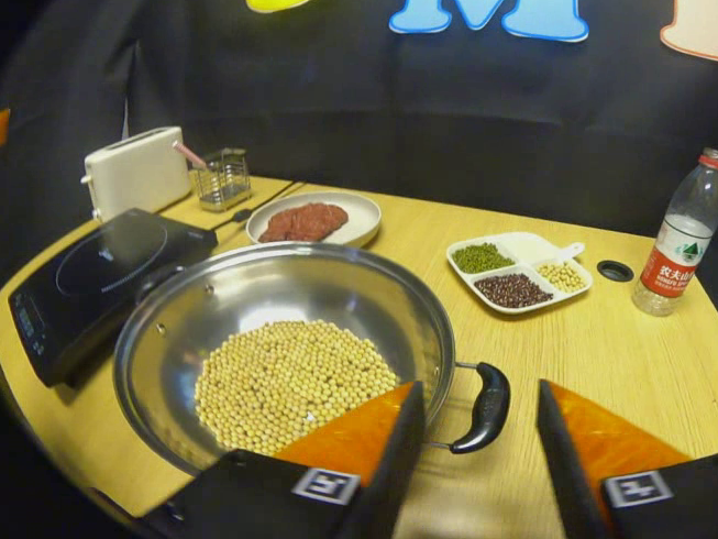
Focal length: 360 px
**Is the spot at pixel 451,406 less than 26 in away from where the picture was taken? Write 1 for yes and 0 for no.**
1

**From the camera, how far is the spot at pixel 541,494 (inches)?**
about 7.0 in

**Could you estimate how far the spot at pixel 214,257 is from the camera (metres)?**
about 0.351 m

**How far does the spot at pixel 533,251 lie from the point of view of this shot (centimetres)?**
about 44.3 cm

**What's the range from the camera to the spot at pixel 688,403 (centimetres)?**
about 19.7 cm

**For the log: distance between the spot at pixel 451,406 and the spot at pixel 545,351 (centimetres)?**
about 11.8 cm

